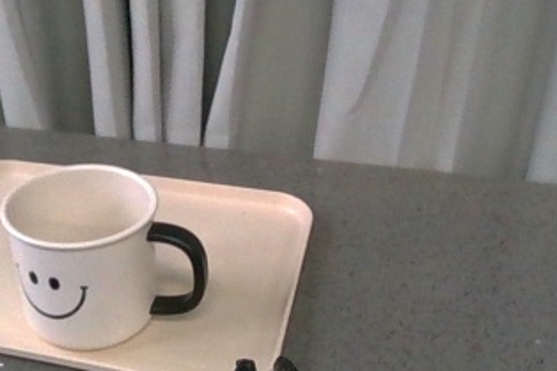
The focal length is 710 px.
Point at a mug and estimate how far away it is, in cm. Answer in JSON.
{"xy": [75, 261], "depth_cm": 39.8}
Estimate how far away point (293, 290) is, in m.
0.488
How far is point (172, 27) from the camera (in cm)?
63.1
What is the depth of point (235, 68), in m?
0.627
